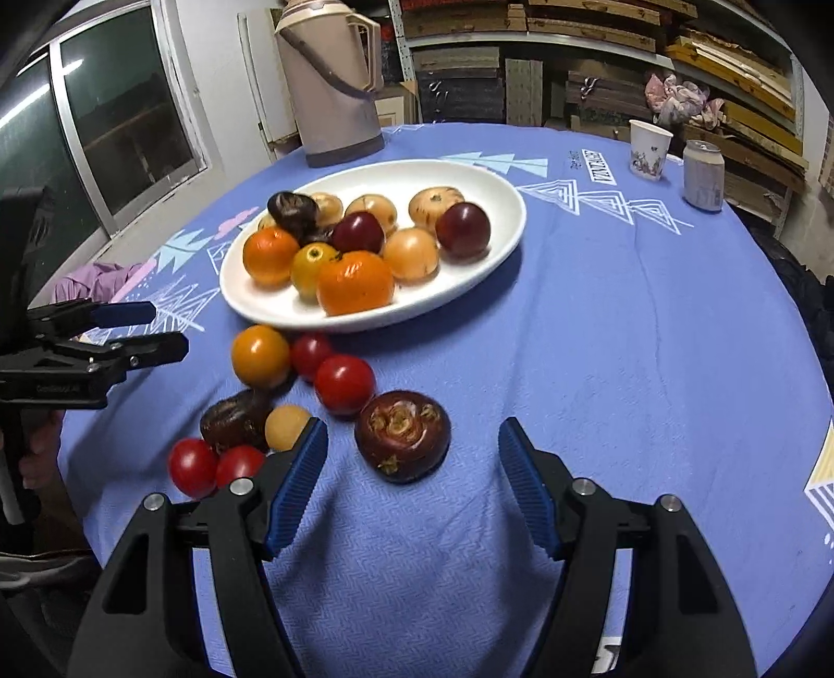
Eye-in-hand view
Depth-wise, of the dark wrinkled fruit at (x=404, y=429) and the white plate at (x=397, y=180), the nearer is the dark wrinkled fruit.
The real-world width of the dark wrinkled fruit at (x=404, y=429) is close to 41 mm.
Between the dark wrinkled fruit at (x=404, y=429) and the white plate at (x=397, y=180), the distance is 288 mm.
